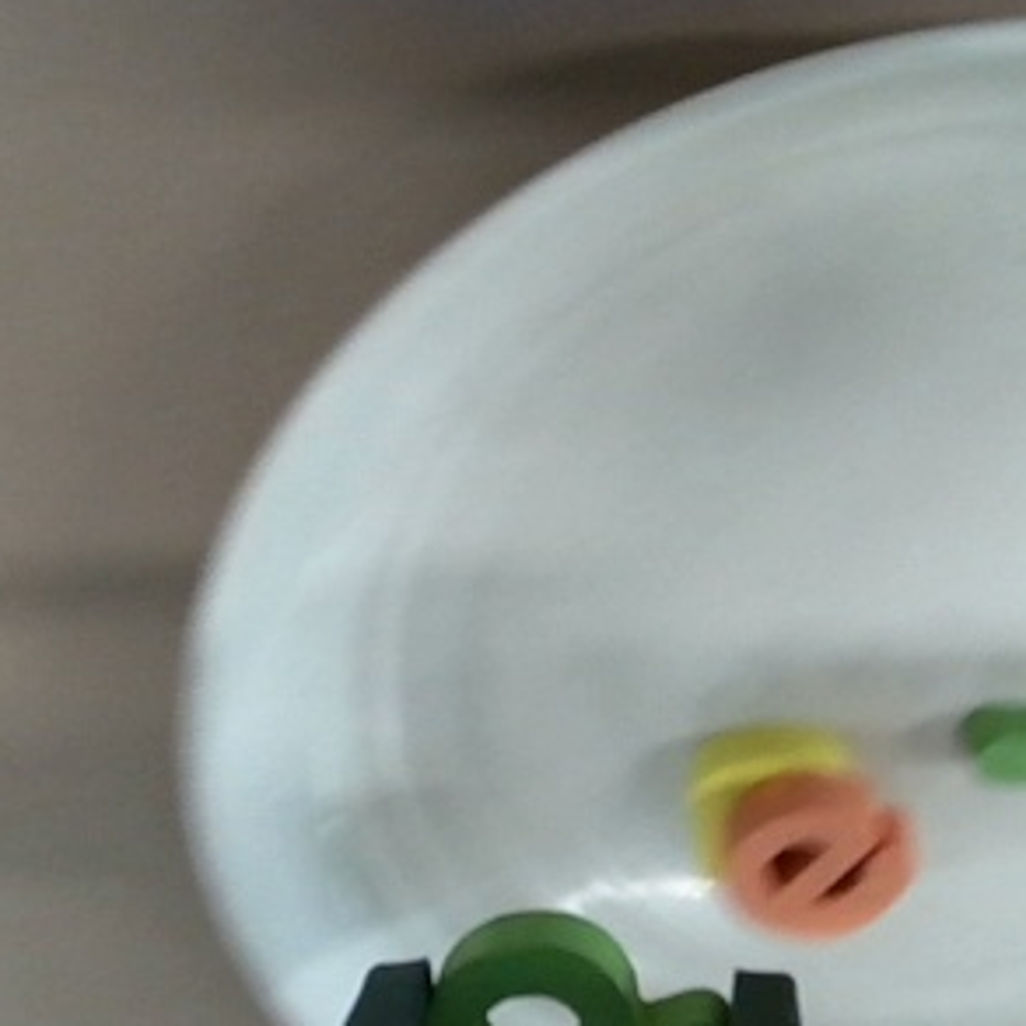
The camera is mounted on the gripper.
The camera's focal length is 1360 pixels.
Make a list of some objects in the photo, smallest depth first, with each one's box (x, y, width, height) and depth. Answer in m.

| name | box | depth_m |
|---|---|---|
| orange round toy piece | [721, 774, 196, 164] | 0.189 |
| yellow toy piece | [686, 725, 172, 154] | 0.189 |

